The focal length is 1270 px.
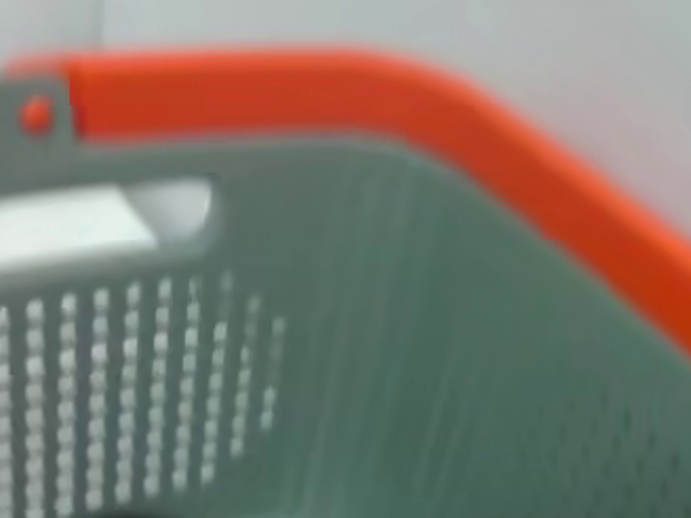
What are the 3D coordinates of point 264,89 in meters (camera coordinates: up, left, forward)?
(0.050, 0.023, 0.387)

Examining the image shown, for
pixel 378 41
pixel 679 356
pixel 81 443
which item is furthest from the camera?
pixel 378 41

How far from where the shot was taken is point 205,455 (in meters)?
0.456

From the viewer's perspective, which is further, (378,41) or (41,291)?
(378,41)

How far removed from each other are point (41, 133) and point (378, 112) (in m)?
0.105

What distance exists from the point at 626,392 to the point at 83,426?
0.175 metres

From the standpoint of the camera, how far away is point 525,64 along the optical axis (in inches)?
17.07

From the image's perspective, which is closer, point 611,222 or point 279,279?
point 611,222

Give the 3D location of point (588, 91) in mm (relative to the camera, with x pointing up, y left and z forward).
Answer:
(54, -78, 412)

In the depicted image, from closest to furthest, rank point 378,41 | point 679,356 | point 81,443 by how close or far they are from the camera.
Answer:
1. point 679,356
2. point 81,443
3. point 378,41

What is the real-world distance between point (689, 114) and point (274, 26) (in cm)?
23.0

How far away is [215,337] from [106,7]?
1.027 feet

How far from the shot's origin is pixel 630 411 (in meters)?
0.370

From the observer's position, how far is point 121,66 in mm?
368

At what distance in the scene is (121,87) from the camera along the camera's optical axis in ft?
1.193

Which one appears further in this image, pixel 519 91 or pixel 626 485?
pixel 519 91

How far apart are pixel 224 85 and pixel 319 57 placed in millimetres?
33

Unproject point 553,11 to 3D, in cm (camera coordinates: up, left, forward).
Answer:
(8.1, -6.8, 41.9)

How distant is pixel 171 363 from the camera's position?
42.5cm

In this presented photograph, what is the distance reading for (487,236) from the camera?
410 millimetres

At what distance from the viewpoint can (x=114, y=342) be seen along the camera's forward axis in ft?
1.338

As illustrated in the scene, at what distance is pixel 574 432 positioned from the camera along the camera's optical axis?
0.393m
